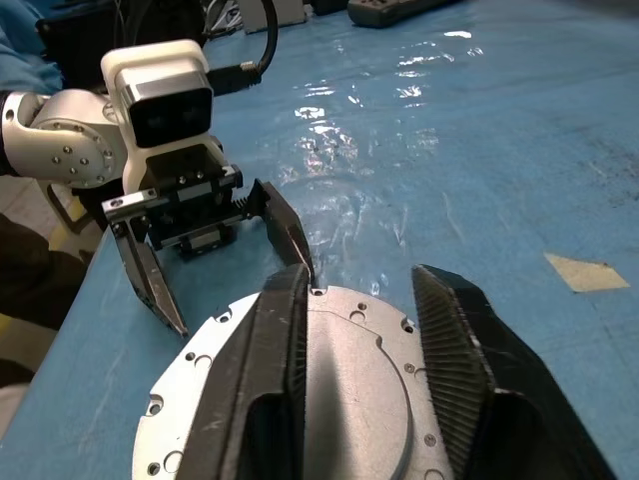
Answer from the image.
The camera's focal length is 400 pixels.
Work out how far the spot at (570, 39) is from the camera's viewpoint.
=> 429 mm
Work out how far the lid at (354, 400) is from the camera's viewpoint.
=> 97 mm
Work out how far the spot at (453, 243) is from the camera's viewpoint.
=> 223 mm
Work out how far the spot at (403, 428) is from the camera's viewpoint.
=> 91 mm
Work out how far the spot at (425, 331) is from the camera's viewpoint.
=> 96 mm
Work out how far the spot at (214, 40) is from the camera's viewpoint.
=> 824 mm
